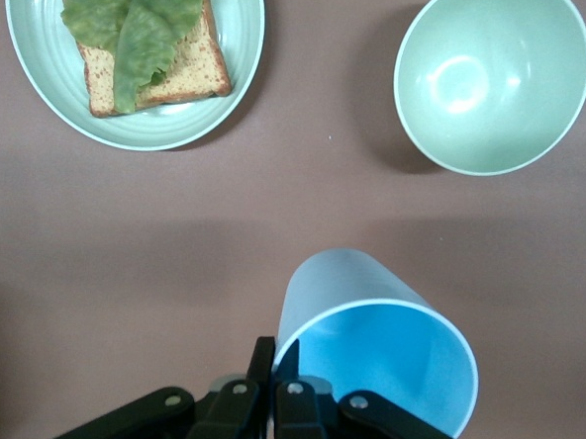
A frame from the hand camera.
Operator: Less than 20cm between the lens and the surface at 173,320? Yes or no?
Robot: no
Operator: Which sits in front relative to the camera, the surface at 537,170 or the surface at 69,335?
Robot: the surface at 537,170
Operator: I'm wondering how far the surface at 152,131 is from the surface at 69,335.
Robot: around 22cm
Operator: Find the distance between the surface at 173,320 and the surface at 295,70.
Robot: around 26cm
